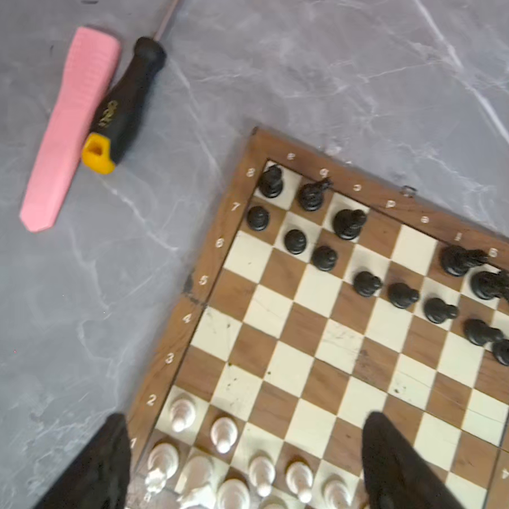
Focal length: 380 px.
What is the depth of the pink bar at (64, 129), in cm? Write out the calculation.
Actual span ≈ 14.1 cm
Opposite edges: (27, 227), (102, 33)
Apparent span = √((102 - 27)² + (227 - 33)²) = 208 px
Distance from the camera = focal length × actual span / apparent span = 380 × 14.1 / 208 = 25.8 cm
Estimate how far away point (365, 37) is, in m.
0.305
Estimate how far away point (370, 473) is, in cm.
9.1
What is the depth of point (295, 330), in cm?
24.8
